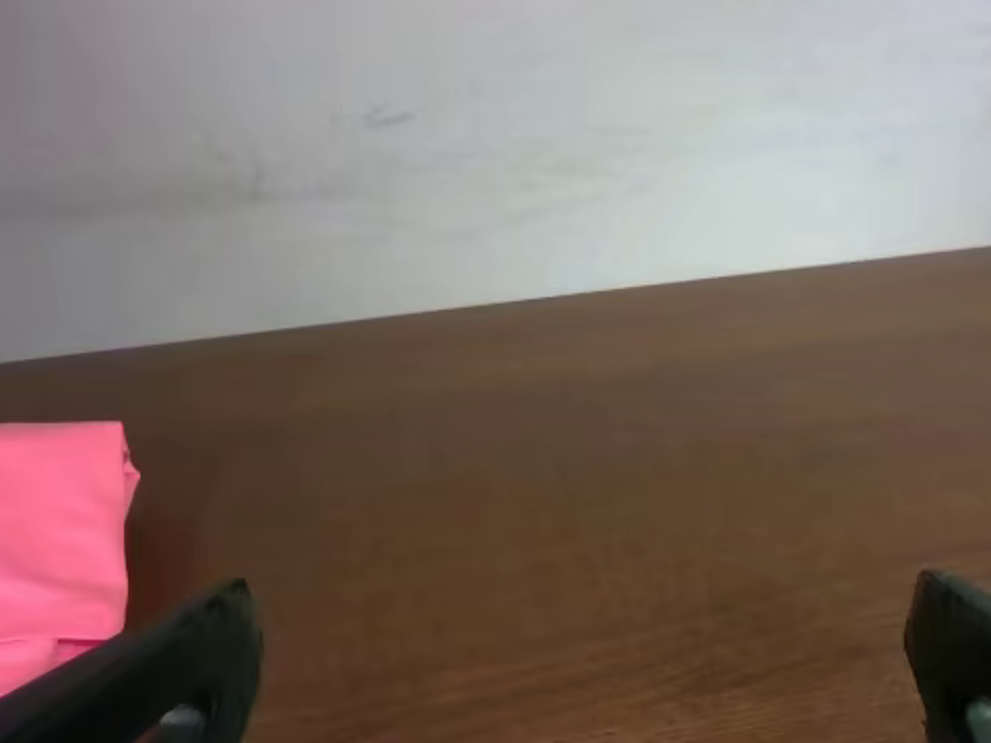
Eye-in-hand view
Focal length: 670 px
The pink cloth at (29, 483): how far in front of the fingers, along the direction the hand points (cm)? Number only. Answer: 19.3
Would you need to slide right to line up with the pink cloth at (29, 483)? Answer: Nope
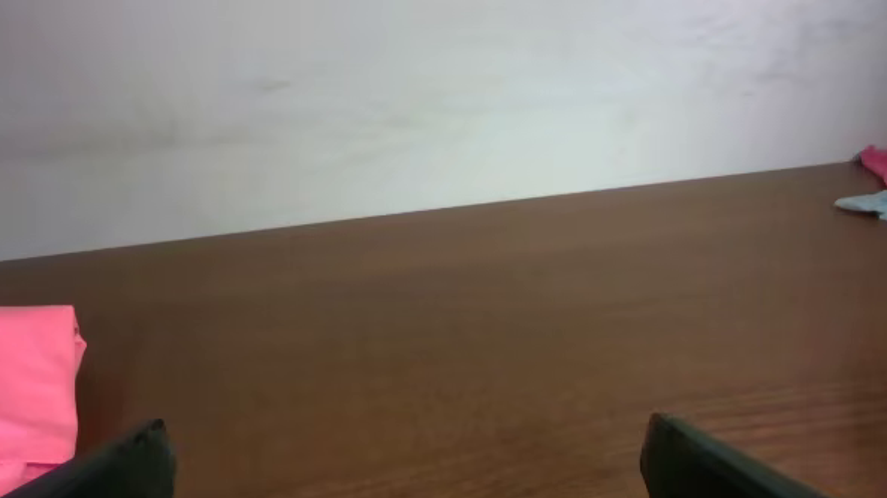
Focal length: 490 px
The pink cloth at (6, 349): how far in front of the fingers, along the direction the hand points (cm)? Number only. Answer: 19.4
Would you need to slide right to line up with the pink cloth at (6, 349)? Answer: Nope
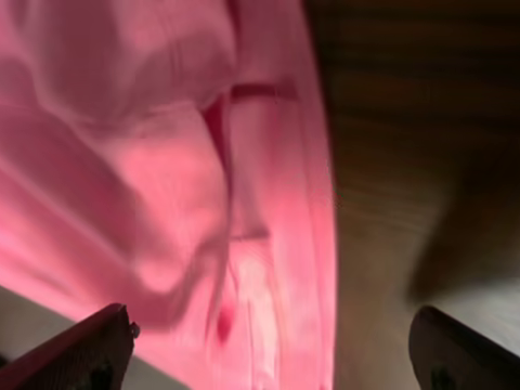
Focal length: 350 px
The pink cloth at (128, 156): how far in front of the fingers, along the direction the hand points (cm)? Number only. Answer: 1.7
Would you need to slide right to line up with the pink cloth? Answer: Nope
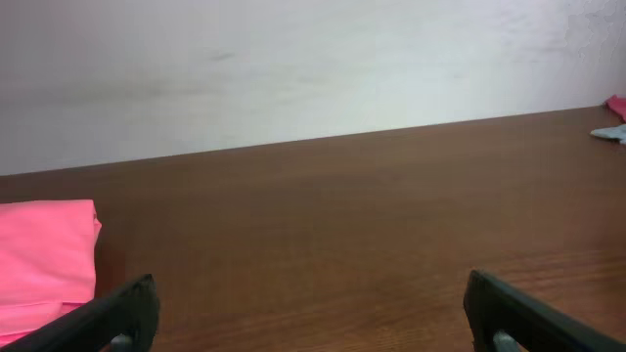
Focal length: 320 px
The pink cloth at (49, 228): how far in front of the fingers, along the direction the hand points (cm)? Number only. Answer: 19.4
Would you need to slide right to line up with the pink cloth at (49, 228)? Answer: Nope
